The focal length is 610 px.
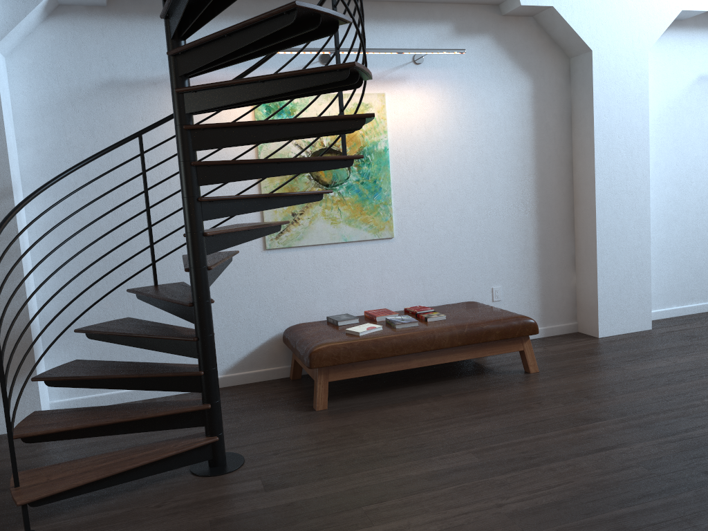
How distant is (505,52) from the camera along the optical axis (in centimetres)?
538

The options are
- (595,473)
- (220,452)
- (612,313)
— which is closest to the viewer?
(595,473)

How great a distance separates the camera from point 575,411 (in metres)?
3.85

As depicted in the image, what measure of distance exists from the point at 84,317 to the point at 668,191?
5.44 m

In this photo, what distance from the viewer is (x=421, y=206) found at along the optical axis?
17.3 feet

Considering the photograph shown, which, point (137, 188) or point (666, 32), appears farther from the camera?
point (666, 32)

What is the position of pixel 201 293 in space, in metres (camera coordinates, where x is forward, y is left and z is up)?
(3.27, 0.81, -0.15)

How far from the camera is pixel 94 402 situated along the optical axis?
4580 mm

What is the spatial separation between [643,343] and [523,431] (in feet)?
7.46

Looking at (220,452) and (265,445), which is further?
(265,445)

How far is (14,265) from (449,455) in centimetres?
255

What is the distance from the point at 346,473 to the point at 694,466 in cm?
174

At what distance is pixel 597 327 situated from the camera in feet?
18.3

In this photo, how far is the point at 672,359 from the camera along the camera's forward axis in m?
4.78

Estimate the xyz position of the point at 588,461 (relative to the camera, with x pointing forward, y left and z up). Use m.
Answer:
(3.16, -1.21, -1.01)

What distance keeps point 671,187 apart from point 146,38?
5.00 m

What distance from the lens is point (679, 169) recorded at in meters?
6.08

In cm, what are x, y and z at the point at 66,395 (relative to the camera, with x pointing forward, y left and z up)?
(453, 212, -96)

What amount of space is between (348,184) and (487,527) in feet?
10.1

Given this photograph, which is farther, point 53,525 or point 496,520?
point 53,525

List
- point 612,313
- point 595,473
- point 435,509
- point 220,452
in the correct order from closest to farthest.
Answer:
point 435,509 → point 595,473 → point 220,452 → point 612,313

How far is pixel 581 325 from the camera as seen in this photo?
5814mm

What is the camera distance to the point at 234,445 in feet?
12.1
